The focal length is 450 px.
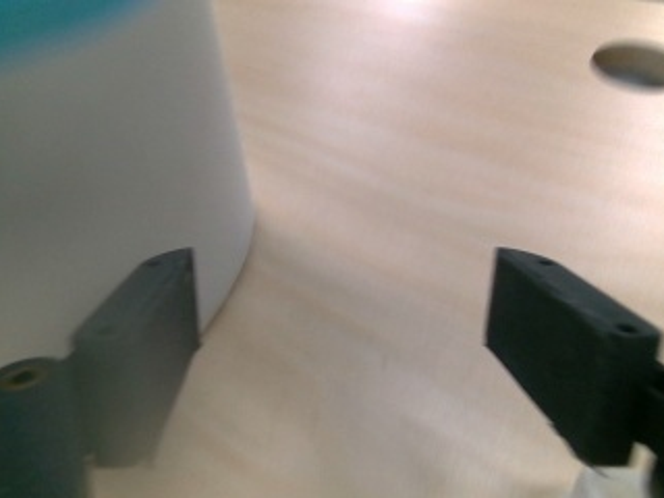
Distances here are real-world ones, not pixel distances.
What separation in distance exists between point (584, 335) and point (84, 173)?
0.11m

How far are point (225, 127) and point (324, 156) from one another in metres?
0.09

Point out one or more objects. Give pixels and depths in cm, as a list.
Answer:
- bin (42, 187): 9.5 cm

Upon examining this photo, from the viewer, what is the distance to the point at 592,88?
26.1 centimetres

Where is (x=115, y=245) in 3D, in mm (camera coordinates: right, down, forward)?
(-51, -1, 102)

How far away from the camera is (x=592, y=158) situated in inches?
9.00

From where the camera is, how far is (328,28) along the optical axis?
31.3 cm

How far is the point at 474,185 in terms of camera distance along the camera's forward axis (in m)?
0.22

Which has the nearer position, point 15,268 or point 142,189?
point 15,268

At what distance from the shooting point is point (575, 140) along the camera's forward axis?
9.33 inches

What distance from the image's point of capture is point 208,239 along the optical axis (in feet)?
0.52

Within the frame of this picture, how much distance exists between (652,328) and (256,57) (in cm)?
28.4

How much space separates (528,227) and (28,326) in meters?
0.19

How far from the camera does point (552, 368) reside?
3.20 inches

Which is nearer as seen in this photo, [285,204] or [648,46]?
[285,204]

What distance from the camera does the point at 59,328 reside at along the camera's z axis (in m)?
0.09

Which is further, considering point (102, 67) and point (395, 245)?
point (395, 245)

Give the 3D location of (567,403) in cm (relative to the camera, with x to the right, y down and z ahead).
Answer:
(3.9, 2.6, 7.8)
